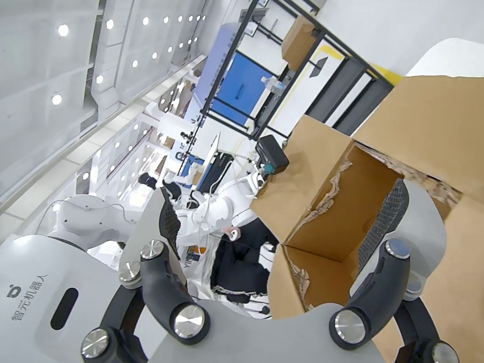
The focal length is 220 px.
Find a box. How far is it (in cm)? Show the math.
Location: (299, 40)
Edge pixels: (286, 61), (310, 22)
Size in the image = √((310 − 286)² + (61 − 22)²) = 46 px
Real size ≈ 23.3 cm
Depth = focal length × real size ÷ size in the image = 220 × 23.3 ÷ 46 = 111.4 cm
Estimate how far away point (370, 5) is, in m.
2.168
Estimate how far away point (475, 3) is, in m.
1.061
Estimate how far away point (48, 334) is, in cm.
32.4
